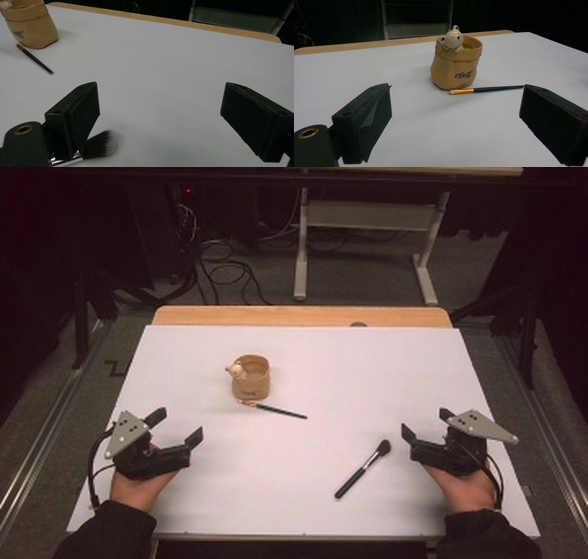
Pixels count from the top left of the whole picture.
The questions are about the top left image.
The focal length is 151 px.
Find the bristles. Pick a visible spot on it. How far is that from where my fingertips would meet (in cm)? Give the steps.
Where the fingertips would meet: at (158, 92), depth ≈ 11.2 cm
Bristles: at (98, 143), depth ≈ 14.6 cm
Ahead = object depth − fingertip depth = 14.6 − 11.2 = 3.4 cm
Right of the fingertips ≈ -5.5 cm
Down from the fingertips ≈ 5.2 cm
Total distance = √(ahead² + right² + down²) = √(3.4² + (-5.5)² + 5.2²) = 8.3 cm
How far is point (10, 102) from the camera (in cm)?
20.3
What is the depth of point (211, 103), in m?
0.203
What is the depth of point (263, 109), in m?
0.066
